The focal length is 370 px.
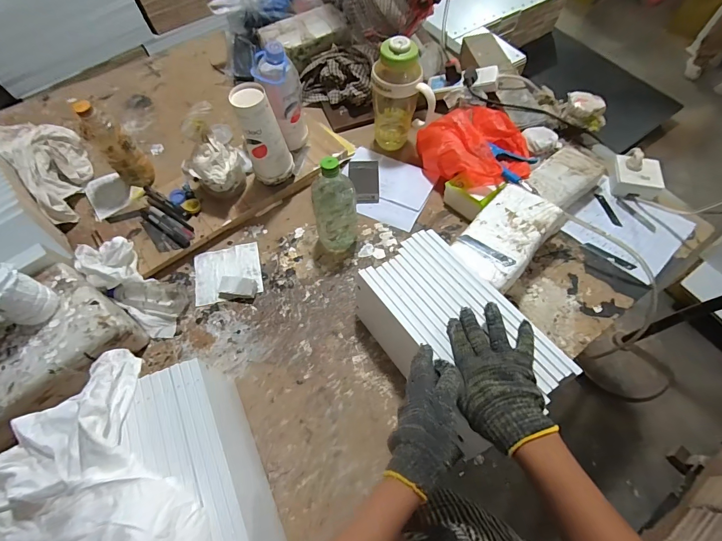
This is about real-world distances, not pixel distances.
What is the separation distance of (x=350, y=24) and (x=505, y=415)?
40.02 inches

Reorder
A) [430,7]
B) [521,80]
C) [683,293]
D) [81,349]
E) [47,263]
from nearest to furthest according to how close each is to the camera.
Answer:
[81,349] < [47,263] < [430,7] < [521,80] < [683,293]

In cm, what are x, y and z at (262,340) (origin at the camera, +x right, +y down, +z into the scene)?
(-17.5, 12.4, 65.9)

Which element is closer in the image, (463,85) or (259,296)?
(259,296)

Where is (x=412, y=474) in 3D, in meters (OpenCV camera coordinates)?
(0.050, 0.200, 0.363)

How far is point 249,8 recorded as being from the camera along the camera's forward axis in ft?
3.10

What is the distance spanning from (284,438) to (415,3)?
0.88 m

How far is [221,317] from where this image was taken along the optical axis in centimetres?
68.5

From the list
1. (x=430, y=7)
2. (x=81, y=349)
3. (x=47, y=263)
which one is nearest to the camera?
(x=81, y=349)

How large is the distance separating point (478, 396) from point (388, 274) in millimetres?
228

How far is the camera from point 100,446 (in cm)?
41.9

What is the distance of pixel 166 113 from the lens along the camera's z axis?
3.118 ft

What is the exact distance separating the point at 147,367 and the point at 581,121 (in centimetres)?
106.1

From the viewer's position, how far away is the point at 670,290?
4.833ft

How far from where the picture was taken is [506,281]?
0.60 meters

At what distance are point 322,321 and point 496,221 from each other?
36.1cm

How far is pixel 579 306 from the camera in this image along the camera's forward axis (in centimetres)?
67.0

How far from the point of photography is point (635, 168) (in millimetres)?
806

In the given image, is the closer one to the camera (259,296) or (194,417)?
(194,417)

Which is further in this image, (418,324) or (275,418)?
(275,418)

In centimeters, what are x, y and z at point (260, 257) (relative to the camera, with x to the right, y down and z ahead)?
(-20.4, -2.6, 75.2)

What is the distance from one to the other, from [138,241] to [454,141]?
2.212 ft

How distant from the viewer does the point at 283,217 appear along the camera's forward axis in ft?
2.64
